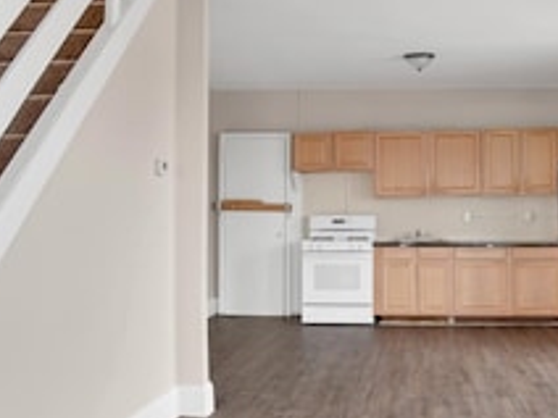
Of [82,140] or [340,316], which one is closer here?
[82,140]

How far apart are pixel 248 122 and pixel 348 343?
10.3ft

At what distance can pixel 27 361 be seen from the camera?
2.92 m

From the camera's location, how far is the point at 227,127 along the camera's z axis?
29.5 ft

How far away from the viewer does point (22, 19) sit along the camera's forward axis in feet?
14.2

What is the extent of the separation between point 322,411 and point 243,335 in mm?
3070

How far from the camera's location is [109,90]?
147 inches

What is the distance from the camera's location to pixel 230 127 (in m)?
8.98

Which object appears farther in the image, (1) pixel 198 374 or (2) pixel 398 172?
(2) pixel 398 172

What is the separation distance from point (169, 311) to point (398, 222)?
15.1ft

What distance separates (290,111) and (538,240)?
3223mm

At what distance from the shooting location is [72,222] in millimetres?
3314

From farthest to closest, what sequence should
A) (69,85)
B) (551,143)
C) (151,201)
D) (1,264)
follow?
1. (551,143)
2. (151,201)
3. (69,85)
4. (1,264)

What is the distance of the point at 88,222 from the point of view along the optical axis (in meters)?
3.47

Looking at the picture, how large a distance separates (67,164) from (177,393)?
183cm

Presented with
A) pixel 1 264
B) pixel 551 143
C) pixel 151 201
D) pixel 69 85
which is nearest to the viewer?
pixel 1 264

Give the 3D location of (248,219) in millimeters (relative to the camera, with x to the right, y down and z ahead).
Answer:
(-304, 132, 8877)

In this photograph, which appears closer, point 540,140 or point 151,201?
point 151,201

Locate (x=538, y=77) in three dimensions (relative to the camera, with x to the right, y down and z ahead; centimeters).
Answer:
(274, -138, 763)

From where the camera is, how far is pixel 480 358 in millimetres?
6096

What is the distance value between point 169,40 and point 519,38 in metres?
2.85

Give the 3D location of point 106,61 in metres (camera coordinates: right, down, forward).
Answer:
(-0.76, -0.67, 3.59)

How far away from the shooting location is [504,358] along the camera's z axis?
605 centimetres
